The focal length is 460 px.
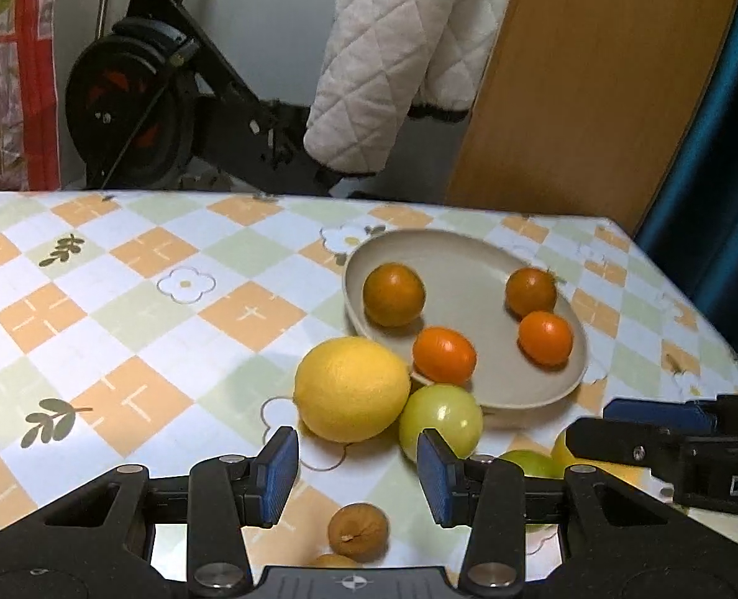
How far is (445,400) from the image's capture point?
239mm

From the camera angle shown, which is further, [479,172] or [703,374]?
[479,172]

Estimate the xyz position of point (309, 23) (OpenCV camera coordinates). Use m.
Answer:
(-0.158, -0.767, 1.114)

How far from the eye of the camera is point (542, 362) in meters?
0.327

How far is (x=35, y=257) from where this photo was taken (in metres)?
0.309

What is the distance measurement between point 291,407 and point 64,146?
134.9 centimetres

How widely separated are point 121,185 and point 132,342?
1.121 meters

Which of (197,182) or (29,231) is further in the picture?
(197,182)

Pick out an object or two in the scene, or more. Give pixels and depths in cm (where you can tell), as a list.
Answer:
- pale green fruit [442, 416]
- beige plate [466, 263]: 41.1 cm
- exercise bike [149, 108]: 100.1 cm
- wooden panel [602, 64]: 52.5 cm
- small brown fruit [358, 531]: 19.2 cm
- yellow lemon [352, 388]: 22.6 cm

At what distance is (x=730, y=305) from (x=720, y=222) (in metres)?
0.122

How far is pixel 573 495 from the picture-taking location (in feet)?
0.269

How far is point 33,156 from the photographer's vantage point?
787 mm

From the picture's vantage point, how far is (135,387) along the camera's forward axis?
0.246m

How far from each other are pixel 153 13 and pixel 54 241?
892 millimetres

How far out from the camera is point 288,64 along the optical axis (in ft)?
3.920

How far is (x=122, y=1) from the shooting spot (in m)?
1.066

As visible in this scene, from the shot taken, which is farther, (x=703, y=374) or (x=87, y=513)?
(x=703, y=374)

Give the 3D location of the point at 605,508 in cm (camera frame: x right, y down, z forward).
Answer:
(5.0, 4.3, 8.2)
